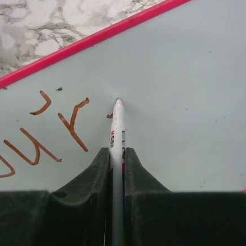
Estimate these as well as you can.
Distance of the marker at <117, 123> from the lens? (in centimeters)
Looks like 15.5 cm.
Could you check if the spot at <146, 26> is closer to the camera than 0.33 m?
Yep
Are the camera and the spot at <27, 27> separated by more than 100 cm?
Nope
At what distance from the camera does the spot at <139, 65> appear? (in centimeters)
About 16.7 cm.
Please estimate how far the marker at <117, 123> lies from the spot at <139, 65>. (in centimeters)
roughly 4.9 cm
